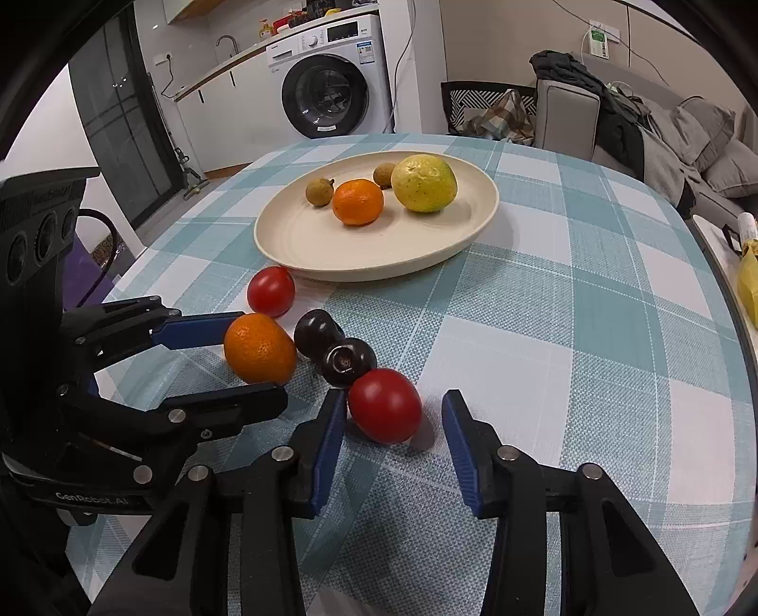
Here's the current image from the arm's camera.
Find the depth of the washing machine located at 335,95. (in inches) Around 45.7in.
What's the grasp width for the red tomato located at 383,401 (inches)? Around 1.1in.
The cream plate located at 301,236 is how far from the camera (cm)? Around 22.7cm.
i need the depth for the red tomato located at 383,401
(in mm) Around 109mm.
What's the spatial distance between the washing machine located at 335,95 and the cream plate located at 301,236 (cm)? Around 150.4cm.
